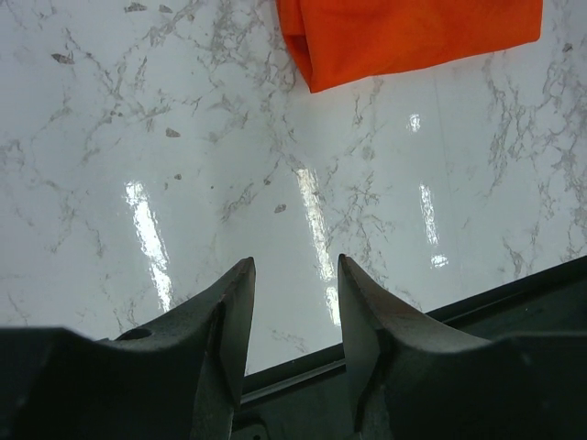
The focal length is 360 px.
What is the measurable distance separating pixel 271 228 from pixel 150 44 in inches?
6.61

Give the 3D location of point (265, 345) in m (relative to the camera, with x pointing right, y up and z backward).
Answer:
(-0.029, -0.110, -0.319)

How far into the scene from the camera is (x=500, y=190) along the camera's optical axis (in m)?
0.364

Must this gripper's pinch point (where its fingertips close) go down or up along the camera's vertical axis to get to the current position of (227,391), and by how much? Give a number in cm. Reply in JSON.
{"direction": "down", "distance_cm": 2.5}

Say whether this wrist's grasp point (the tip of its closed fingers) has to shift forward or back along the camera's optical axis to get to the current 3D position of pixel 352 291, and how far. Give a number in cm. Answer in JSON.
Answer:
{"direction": "back", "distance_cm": 4.2}

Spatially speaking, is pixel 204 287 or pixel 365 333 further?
pixel 204 287

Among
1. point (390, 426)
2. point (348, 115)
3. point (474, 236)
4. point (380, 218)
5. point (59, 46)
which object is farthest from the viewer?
point (474, 236)

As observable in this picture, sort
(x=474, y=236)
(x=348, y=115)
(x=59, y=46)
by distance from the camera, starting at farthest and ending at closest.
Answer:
1. (x=474, y=236)
2. (x=348, y=115)
3. (x=59, y=46)

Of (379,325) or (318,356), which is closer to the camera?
(379,325)

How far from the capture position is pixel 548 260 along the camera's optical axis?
1.291 ft

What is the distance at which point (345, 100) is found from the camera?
1.012 feet

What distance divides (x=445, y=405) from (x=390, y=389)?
17 mm

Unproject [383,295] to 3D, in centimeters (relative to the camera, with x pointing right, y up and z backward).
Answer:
(2.4, -2.1, -10.0)

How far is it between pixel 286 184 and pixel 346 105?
86mm

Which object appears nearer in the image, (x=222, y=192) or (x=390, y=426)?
(x=390, y=426)

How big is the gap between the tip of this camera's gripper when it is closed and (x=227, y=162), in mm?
165

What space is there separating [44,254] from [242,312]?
22.7cm

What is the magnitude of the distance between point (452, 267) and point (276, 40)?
0.268 meters

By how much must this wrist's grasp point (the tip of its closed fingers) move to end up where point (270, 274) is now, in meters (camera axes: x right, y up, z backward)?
(-0.023, -0.028, -0.162)

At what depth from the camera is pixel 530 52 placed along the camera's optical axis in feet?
1.153

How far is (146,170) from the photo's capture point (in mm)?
275

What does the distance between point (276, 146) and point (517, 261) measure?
287mm

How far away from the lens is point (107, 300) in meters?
0.280

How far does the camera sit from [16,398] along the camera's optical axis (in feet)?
0.098

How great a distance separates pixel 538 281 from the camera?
0.395 metres

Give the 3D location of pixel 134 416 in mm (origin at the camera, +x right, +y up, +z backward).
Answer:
(-22, -27, -48)

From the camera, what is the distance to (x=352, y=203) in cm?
32.3
